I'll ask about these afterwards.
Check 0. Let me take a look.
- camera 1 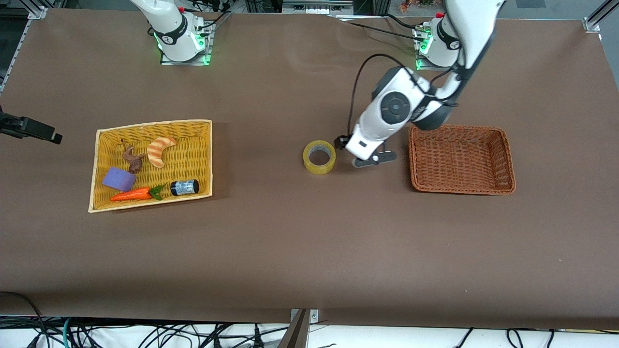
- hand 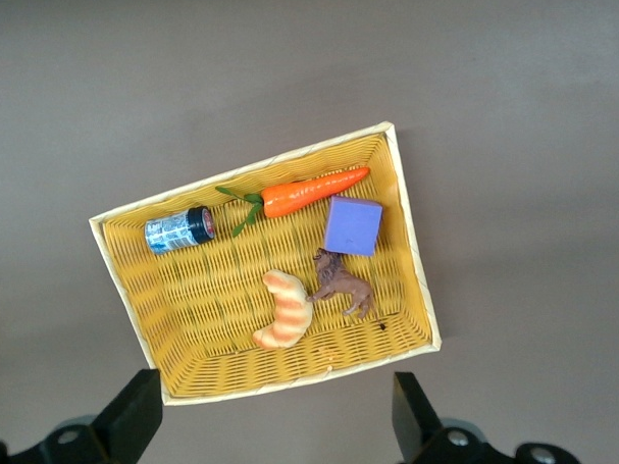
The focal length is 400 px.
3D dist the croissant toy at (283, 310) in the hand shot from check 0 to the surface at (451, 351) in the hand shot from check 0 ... 25 cm
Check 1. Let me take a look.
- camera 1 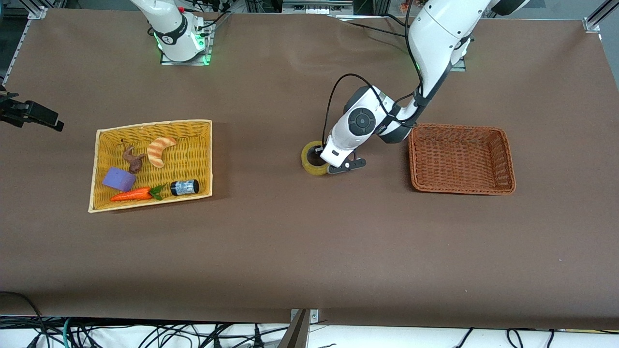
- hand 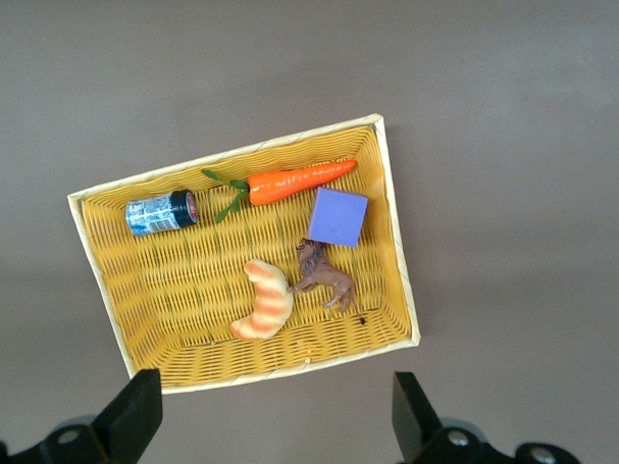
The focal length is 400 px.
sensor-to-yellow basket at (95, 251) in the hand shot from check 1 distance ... 49 cm
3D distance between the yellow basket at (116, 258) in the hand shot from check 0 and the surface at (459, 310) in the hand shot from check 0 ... 47 cm
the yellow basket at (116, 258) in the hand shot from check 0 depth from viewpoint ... 51 cm
